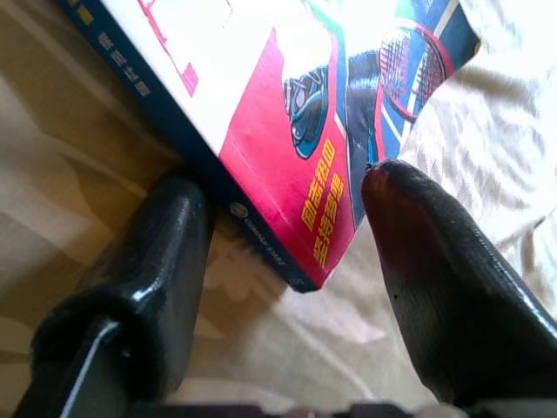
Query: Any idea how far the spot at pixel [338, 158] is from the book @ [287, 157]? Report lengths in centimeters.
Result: They're about 2.5 cm apart.
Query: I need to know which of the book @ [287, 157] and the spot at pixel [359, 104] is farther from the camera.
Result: My answer is the spot at pixel [359, 104].
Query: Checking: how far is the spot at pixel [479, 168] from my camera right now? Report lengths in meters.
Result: 0.182 m.
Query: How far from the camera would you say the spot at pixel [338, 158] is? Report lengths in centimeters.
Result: 11.3 cm from the camera.
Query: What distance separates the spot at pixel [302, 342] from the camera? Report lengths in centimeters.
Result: About 11.1 cm.
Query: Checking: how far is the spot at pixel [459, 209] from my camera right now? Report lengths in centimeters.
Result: The camera is 6.9 cm from the spot at pixel [459, 209].
